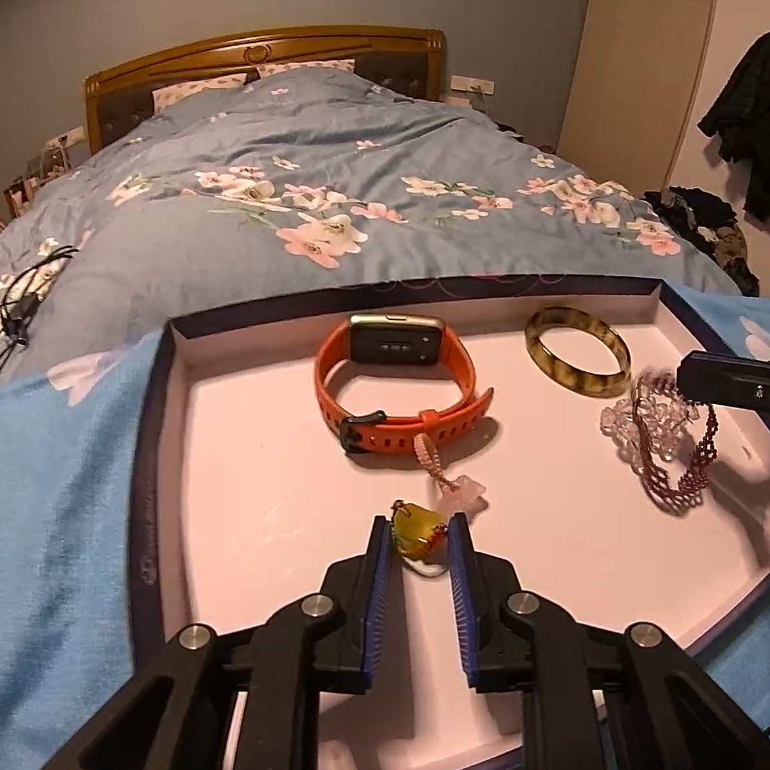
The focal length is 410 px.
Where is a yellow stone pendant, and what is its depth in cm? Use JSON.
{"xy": [419, 530], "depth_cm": 12.6}
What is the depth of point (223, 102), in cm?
105.0
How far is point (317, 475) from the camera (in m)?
0.146
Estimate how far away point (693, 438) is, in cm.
18.0
